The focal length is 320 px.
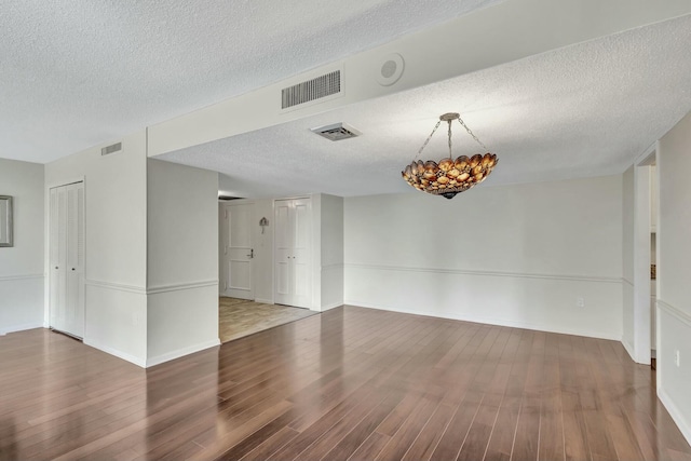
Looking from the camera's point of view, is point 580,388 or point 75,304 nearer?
point 580,388

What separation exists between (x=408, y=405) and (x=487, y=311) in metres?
3.08

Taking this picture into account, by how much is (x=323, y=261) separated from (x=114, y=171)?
353 cm

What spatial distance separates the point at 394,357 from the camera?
12.1 ft

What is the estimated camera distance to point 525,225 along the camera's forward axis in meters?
4.90

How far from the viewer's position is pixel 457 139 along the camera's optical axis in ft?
9.48

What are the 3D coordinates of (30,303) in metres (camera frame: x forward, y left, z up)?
(4.74, 4.64, -1.08)

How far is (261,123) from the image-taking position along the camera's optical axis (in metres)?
2.42

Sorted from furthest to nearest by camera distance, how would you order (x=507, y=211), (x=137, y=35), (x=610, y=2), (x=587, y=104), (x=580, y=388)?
(x=507, y=211) > (x=580, y=388) > (x=587, y=104) > (x=137, y=35) > (x=610, y=2)

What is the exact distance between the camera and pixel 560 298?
4.63 meters

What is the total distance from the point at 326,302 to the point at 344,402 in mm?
3530

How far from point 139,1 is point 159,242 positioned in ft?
8.41

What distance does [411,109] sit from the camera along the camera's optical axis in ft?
7.07

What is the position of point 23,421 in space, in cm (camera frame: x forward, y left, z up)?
(237, 238, -141)

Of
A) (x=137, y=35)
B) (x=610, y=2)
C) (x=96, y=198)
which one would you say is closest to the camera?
(x=610, y=2)

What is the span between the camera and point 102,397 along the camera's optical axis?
272 cm

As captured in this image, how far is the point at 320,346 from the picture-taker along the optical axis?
4.07 metres

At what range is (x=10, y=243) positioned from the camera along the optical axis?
4543 millimetres

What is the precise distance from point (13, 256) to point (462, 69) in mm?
6209

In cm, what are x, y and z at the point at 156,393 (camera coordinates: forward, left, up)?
(280, 165, -142)

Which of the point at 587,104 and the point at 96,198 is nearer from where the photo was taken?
the point at 587,104

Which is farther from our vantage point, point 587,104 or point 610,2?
point 587,104

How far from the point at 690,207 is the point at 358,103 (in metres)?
2.34
